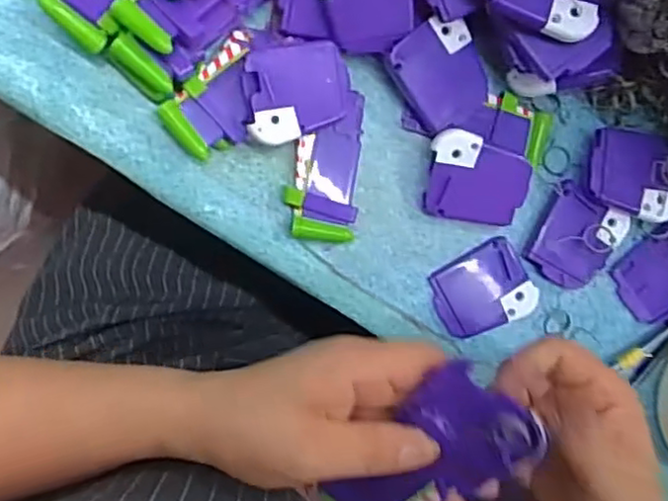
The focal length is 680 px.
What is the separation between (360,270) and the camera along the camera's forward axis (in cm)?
41.6

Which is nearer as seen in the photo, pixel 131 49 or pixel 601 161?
pixel 131 49

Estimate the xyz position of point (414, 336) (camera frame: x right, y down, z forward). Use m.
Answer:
(0.050, 0.053, 0.424)

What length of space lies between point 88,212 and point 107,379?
0.998 feet

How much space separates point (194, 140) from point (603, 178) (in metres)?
0.248

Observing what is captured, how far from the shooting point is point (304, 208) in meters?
0.403

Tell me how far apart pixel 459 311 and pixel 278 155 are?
14.8cm

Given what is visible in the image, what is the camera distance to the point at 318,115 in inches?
15.17

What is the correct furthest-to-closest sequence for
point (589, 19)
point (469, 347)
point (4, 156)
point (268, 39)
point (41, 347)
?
point (4, 156)
point (41, 347)
point (469, 347)
point (268, 39)
point (589, 19)

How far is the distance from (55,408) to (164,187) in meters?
0.136

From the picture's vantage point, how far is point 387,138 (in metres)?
0.415

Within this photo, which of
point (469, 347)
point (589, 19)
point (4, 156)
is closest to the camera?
point (589, 19)

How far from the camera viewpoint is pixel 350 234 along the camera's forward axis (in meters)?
0.411

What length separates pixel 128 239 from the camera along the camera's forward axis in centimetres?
55.8

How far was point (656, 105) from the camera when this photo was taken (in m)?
0.428

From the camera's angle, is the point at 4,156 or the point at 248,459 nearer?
the point at 248,459

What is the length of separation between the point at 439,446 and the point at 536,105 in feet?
0.757

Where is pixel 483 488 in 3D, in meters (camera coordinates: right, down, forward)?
(0.069, 0.109, 0.318)

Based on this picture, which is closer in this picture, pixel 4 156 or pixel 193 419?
pixel 193 419

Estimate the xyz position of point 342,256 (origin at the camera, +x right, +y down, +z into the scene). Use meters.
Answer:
(0.005, 0.003, 0.413)

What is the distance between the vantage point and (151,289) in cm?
54.2

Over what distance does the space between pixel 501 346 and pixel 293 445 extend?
18.6 cm

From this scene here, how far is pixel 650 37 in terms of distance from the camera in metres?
0.371
